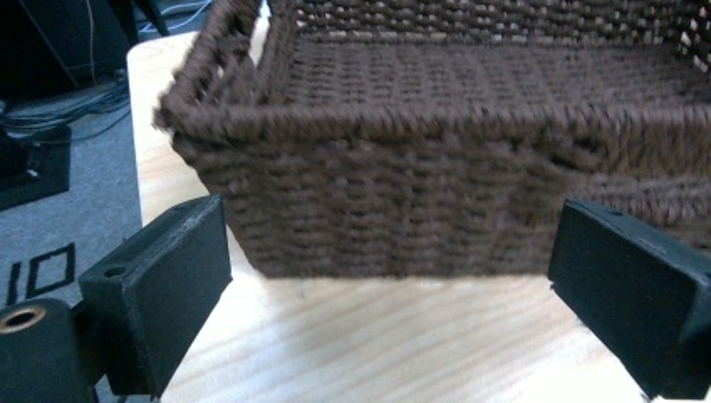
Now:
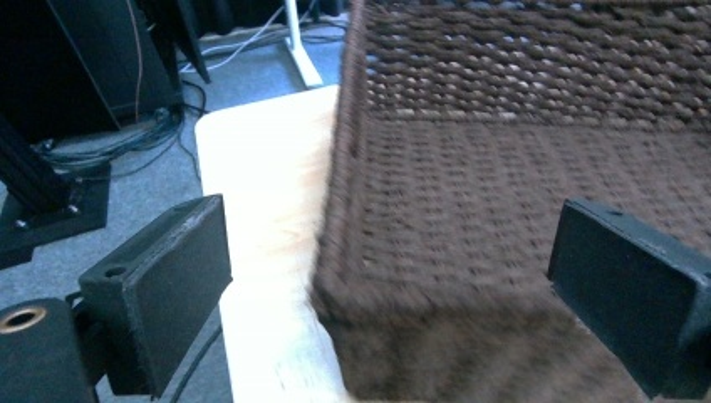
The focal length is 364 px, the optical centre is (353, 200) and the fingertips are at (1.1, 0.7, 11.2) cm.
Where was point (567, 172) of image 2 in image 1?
[490, 84]
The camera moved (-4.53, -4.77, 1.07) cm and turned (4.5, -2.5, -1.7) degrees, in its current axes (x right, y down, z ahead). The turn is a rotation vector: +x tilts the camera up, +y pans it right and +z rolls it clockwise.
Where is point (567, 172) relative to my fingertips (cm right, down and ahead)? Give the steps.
In image 1: (490, 84)
Lens distortion: small
Without the rotation = (490, 84) rotated by (-4.5, 2.5, 1.7) degrees = (508, 117)
Shift in x = 508 - 567 = -59 px
Pixels from centre = 508 - 353 = 155 px
Depth = (focal length * move right - pixels from centre * move ahead) / shift = (364 * (-4.53) - 155 * 1.07) / (-59) = (-1648.92 - 165.85) / (-59) = -1814.77 / (-59) = 30.8 cm
Right of the camera: about 18.2 cm
Down from the camera: about -2.5 cm
From the fingertips = (right, down, depth) - fingertips = (18.2, -2.5, 30.8) - (1.1, 0.7, 11.2) = (17.1, -3.2, 19.6) cm
Between the fingers? no
